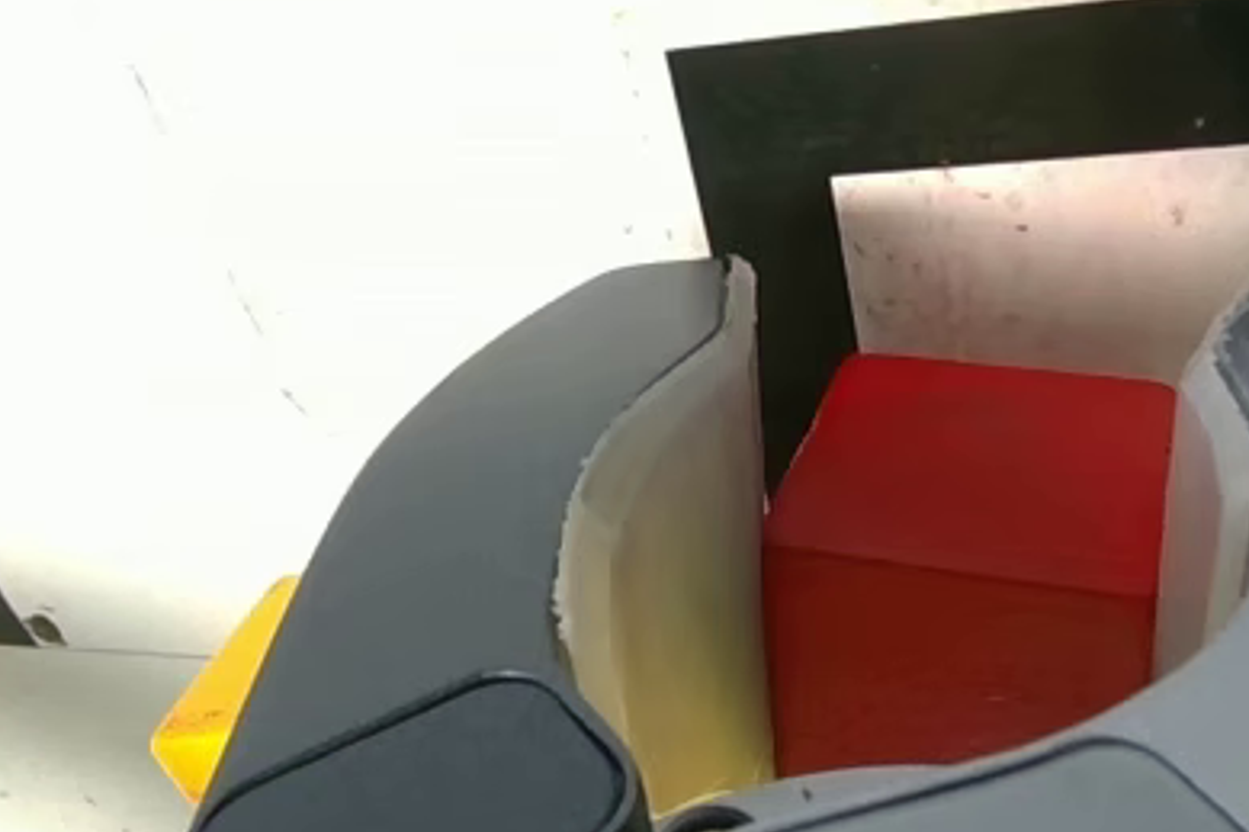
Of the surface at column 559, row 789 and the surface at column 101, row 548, the surface at column 559, row 789 is higher.
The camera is 15 centimetres above the tabletop.
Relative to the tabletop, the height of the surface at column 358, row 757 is 10 centimetres.
